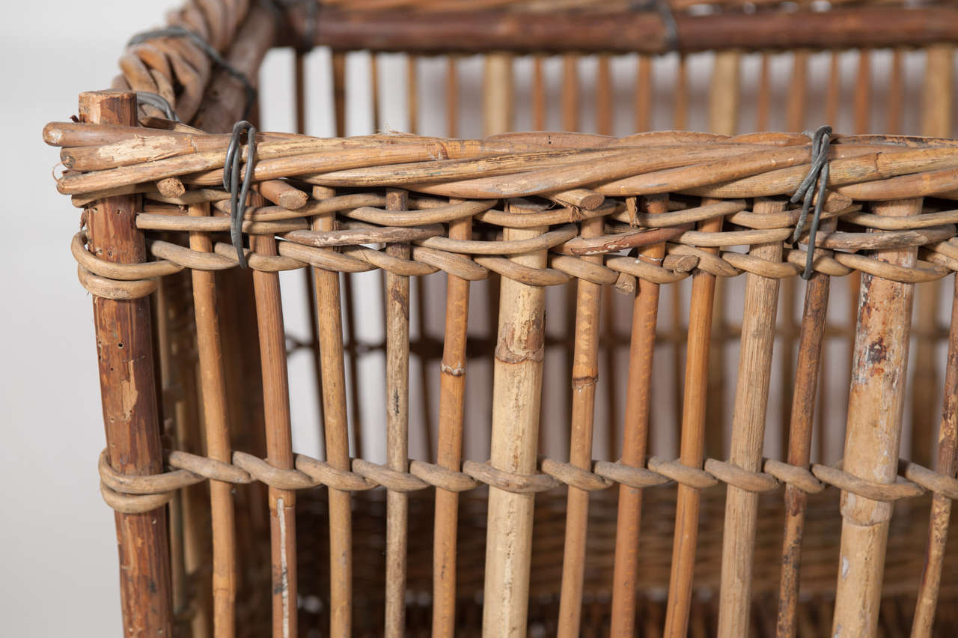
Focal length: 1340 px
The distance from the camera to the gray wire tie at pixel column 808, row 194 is 0.505 meters.
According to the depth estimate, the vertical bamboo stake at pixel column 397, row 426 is 0.563 meters from the camera.
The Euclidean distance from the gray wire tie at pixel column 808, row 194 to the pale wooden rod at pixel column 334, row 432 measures 0.215 meters.
